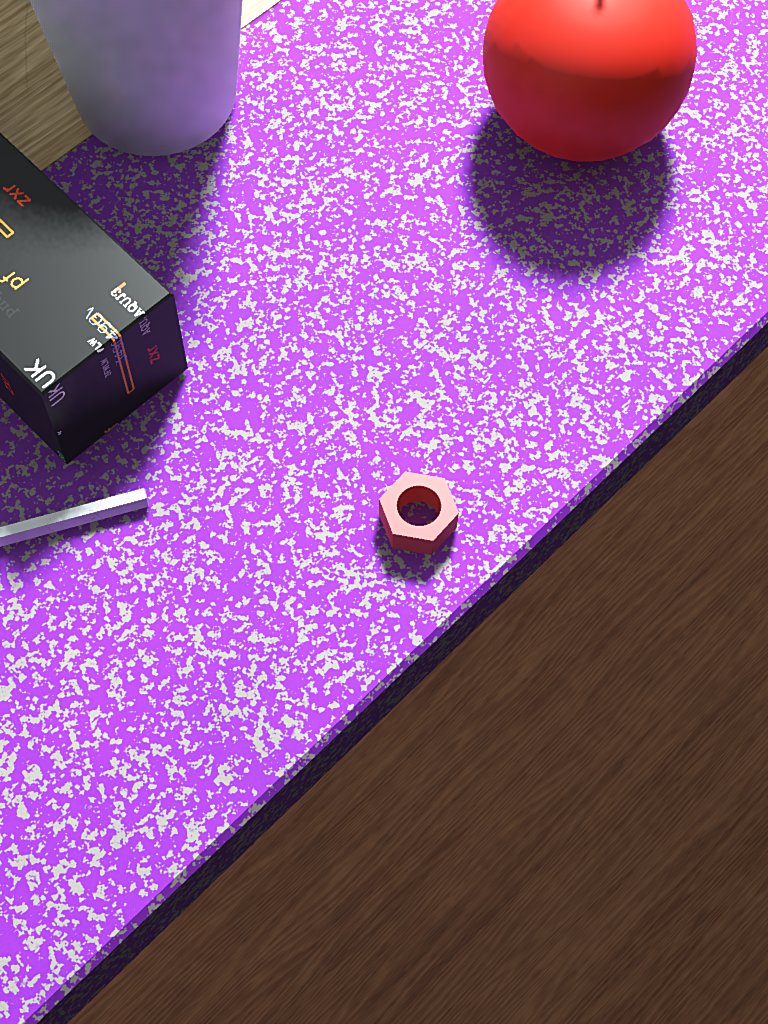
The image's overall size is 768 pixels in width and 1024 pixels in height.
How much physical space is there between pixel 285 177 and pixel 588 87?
0.326 ft

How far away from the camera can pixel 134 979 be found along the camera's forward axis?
1041 mm

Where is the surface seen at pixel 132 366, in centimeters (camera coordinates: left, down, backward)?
(6.9, -4.0, -44.1)

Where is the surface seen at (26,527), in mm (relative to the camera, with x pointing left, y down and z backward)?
(98, 4, -440)

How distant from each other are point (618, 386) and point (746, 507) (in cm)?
75.1

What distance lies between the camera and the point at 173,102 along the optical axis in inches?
18.63

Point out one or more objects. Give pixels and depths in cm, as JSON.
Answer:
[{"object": "nut", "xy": [427, 494], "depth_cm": 44.6}]

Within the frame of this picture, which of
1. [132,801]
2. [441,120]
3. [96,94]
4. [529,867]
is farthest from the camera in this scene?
[529,867]

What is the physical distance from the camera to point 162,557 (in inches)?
17.43

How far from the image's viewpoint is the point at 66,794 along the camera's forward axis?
1.359ft

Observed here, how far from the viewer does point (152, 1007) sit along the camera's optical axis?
1034 mm

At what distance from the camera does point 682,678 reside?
3.719 ft

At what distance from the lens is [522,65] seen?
46.1cm

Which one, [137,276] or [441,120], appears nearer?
[137,276]

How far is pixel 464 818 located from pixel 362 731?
2.180 feet

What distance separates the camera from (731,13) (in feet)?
1.730

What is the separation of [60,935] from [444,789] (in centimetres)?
71.4
